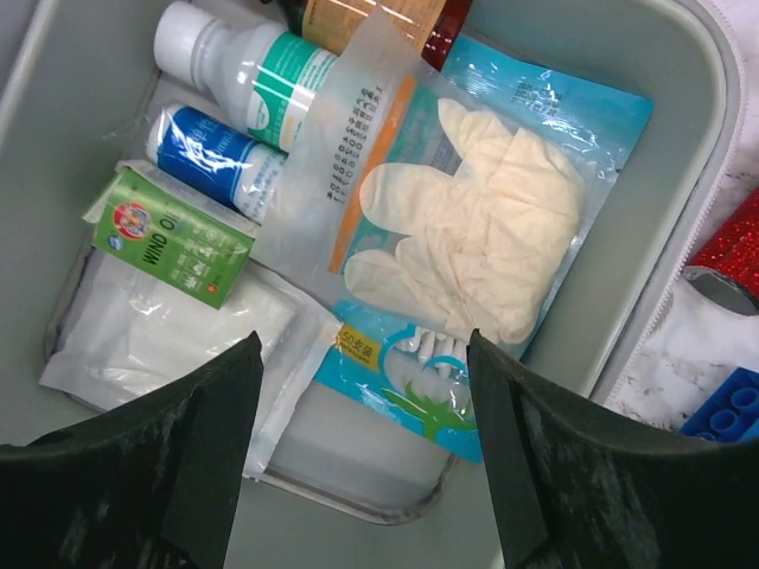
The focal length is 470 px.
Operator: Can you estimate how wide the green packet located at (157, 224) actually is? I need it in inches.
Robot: 1.5in
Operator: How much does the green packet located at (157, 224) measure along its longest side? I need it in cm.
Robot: 6.2cm
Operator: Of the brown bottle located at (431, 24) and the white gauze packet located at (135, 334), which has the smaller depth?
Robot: the brown bottle
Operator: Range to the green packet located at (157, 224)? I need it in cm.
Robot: 18.4cm
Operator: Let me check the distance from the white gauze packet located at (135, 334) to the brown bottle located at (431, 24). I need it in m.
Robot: 0.178m
